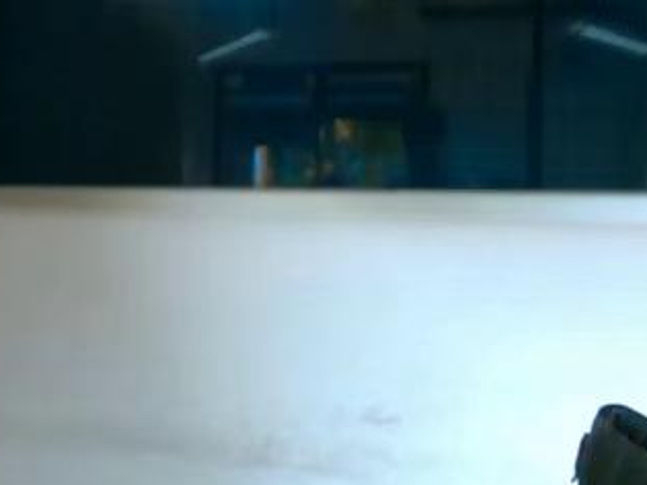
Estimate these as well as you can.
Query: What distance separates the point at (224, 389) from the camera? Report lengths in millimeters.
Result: 669 mm
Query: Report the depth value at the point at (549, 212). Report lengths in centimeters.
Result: 60.6 cm
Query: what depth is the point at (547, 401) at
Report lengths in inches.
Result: 25.0 in
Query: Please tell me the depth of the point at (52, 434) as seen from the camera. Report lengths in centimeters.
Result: 69.1 cm
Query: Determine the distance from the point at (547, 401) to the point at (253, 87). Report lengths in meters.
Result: 0.716 m
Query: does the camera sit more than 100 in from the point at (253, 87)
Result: no
